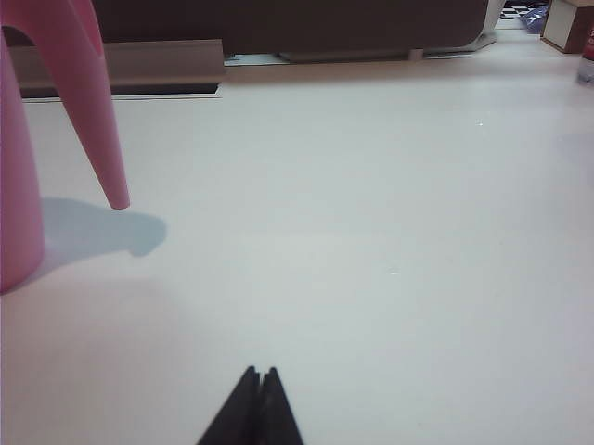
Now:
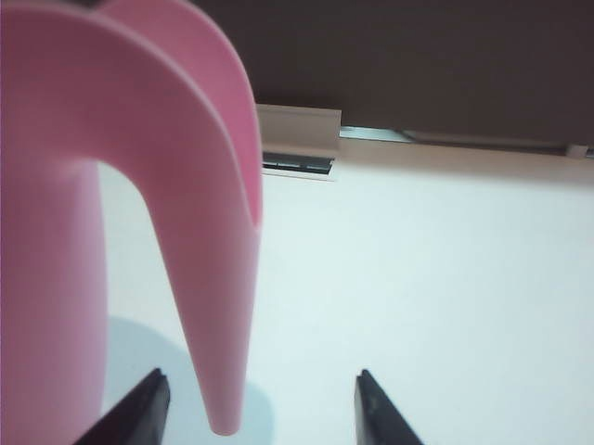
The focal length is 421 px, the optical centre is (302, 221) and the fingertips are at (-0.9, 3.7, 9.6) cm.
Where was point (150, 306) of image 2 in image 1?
[73, 184]
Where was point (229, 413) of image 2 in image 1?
[116, 189]
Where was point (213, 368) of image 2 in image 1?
[96, 142]
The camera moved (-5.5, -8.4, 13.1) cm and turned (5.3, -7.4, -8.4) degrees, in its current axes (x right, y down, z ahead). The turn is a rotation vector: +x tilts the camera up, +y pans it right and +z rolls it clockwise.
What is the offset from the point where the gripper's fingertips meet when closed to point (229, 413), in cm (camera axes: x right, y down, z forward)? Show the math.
Same point in image 1: (116, 189)
Lens distortion: small
Without the rotation = (116, 189) rotated by (-5.3, 7.4, 8.4) degrees = (182, 207)
Parallax in y = 207 - 413 = -206 px
Pixels from centre = 207 - 221 = -14 px
Depth = (focal length * move down - pixels from centre * move ahead) / parallax = (421 * (-8.4) - (-14) * 13.1) / (-206) = (-3536.4 - (-183.4)) / (-206) = -3353 / (-206) = 16.3 cm
Right of the camera = (x - centre x) * depth / focal length = (229 - 302) * 16.3 / 421 = -2.8 cm
Down from the camera = (y - centre y) * depth / focal length = (413 - 221) * 16.3 / 421 = 7.4 cm
From the fingertips = (right, down, depth) - fingertips = (-2.8, 7.4, 16.3) - (-0.9, 3.7, 9.6) = (-1.9, 3.7, 6.7) cm
If I closed now, would that point be between the fingertips? no
